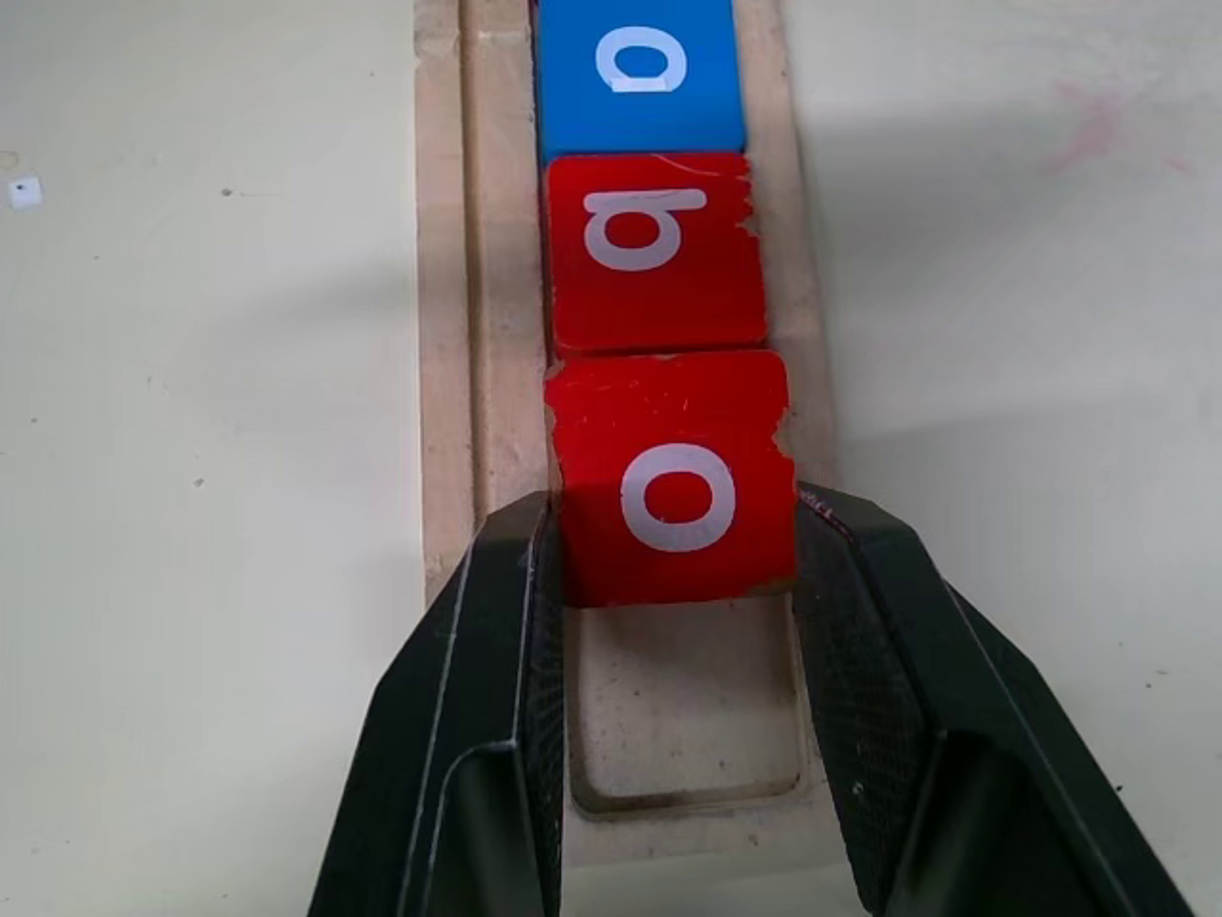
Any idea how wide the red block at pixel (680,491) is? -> About 3.0 cm.
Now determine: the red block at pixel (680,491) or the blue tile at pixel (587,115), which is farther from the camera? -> The blue tile.
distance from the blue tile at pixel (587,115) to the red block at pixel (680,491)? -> About 6.5 cm.
